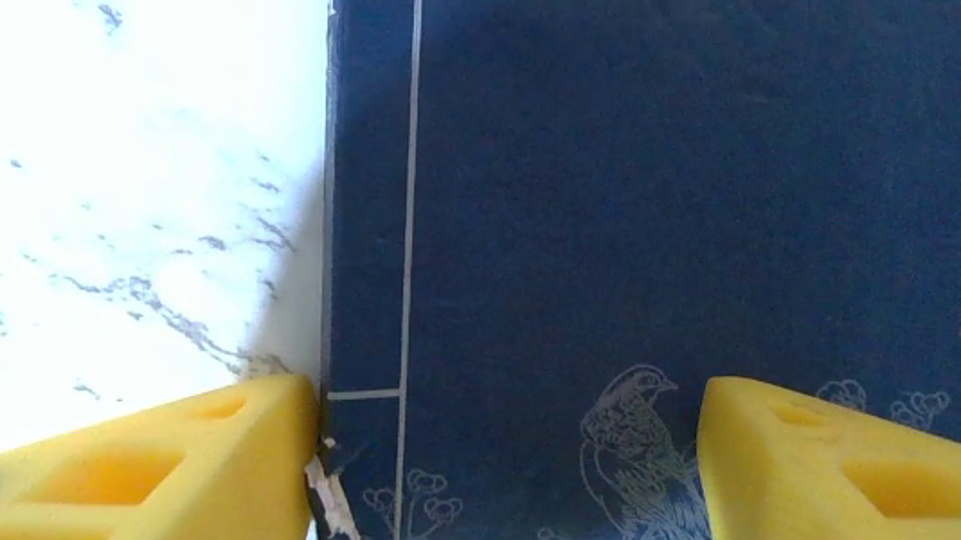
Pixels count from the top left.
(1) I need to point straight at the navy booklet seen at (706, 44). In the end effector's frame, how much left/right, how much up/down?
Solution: Move the gripper 1.0 inches right and 1.8 inches up.
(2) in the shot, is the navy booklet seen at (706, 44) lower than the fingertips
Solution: No.
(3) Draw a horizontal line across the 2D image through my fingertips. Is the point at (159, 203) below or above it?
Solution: The point at (159, 203) appears above the fingertips in the 2D image.
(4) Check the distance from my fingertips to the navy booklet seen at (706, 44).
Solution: My estimate: 2.2 inches.
